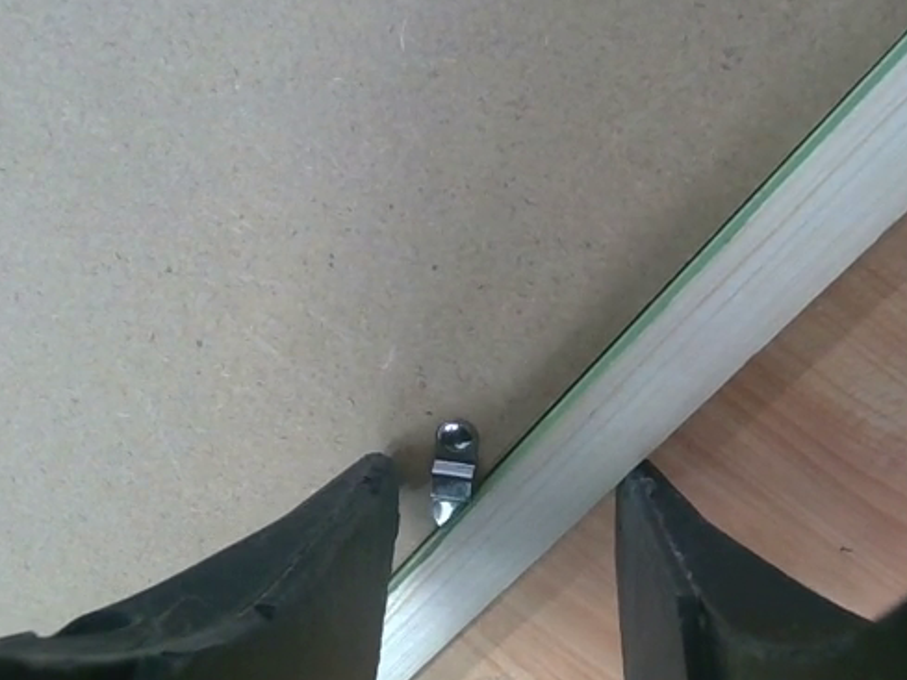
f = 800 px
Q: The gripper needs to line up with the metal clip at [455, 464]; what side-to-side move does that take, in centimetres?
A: left by 0.7 cm
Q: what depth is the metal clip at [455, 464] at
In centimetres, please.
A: around 14.7 cm
